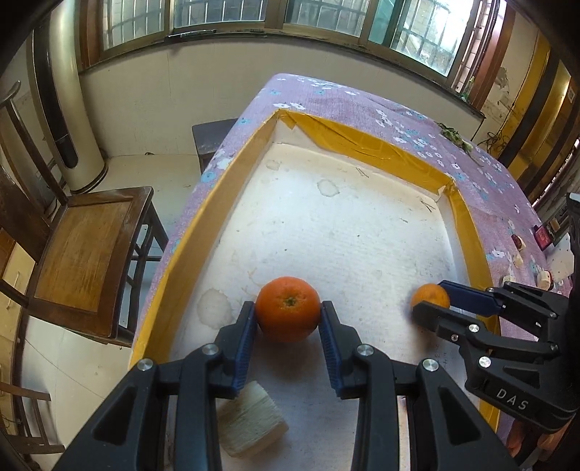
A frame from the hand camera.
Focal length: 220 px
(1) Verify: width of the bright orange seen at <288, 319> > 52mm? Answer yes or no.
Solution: No
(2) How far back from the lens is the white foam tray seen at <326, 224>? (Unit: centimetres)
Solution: 17.5cm or so.
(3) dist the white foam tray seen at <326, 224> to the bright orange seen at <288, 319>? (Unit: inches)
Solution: The distance is about 3.8in.
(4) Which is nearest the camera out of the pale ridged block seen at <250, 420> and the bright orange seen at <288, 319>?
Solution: Should be the pale ridged block.
